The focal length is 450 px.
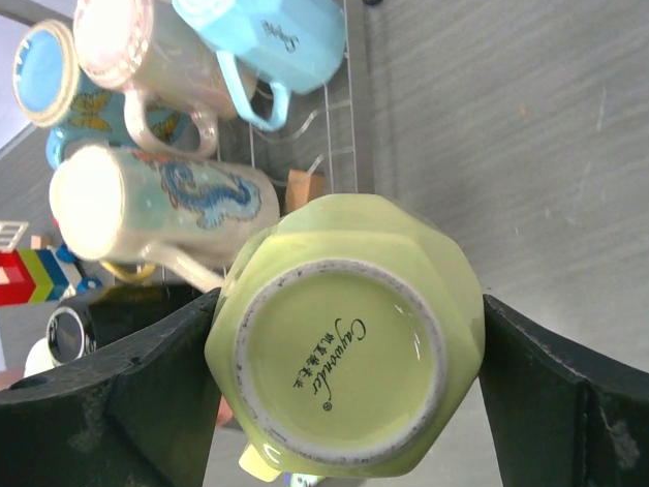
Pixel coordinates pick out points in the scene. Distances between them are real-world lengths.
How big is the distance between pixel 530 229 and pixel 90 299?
1.126 feet

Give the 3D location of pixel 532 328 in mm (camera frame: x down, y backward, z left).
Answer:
(21, -106, -52)

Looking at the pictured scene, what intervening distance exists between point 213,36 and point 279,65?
0.051 metres

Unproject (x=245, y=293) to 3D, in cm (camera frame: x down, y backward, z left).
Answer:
(1.1, -10.0, 1.7)

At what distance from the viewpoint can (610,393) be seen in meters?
0.065

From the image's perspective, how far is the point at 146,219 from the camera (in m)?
0.292

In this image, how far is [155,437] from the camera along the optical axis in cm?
9.5

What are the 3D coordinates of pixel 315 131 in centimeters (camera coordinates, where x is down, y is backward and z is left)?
(-10.6, -42.8, 0.7)

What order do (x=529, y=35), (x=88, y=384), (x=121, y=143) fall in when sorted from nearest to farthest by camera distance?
(x=88, y=384) < (x=529, y=35) < (x=121, y=143)

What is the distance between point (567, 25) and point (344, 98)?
0.190 metres

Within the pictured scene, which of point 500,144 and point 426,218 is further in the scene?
point 426,218

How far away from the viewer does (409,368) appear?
0.095 meters

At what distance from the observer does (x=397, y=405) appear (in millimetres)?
97

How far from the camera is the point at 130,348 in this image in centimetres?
9.8

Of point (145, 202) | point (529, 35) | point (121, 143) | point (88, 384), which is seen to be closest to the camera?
point (88, 384)

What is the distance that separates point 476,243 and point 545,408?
27.5 cm

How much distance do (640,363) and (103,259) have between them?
36.6 centimetres

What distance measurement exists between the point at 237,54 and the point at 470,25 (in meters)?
0.189

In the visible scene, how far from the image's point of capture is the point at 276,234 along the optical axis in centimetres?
10.8

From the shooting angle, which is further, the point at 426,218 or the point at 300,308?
the point at 426,218

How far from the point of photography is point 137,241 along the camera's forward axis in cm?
29.6

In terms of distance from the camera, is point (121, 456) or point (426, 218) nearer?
point (121, 456)

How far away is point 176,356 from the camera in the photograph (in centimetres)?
10.5
